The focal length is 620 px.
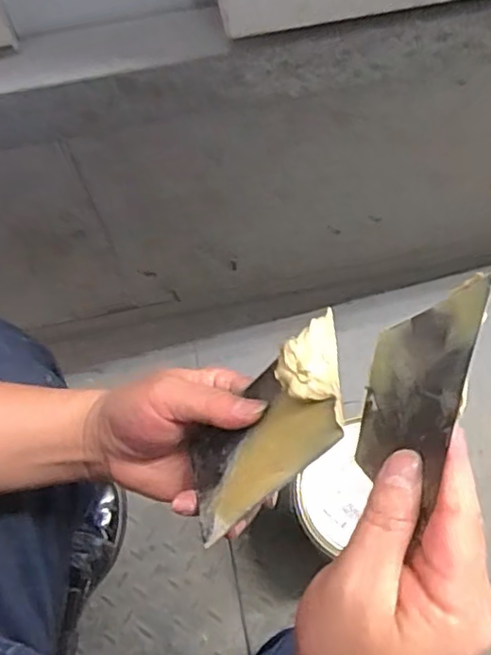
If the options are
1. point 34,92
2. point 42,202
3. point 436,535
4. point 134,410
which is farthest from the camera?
point 42,202

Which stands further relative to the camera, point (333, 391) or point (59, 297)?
point (59, 297)

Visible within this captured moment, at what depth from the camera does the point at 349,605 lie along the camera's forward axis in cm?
22.7

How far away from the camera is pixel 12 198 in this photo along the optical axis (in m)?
0.582

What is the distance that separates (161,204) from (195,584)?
45.6cm

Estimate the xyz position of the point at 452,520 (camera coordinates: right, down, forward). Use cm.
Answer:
(7.7, 7.2, 22.5)

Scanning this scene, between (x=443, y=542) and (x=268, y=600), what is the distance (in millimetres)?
568

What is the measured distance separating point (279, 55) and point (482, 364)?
0.502 m

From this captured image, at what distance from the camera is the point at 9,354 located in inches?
18.56

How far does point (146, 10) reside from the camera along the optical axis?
1.432ft

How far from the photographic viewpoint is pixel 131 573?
778mm

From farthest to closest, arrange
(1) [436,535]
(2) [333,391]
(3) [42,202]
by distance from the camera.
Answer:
(3) [42,202]
(2) [333,391]
(1) [436,535]

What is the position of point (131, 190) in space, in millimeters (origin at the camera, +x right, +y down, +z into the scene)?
(-107, -129, 605)

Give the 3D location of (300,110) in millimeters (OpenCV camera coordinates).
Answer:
(47, -180, 535)

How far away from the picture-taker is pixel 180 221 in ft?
2.193

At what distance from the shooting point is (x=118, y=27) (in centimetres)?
43.8

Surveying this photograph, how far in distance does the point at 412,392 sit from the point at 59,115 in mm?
325

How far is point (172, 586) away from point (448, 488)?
615 millimetres

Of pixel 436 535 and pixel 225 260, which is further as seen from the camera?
pixel 225 260

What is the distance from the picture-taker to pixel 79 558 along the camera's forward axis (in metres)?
0.748

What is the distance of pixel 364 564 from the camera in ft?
0.757

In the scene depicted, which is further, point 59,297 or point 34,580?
point 59,297

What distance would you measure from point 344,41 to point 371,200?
28.7 centimetres
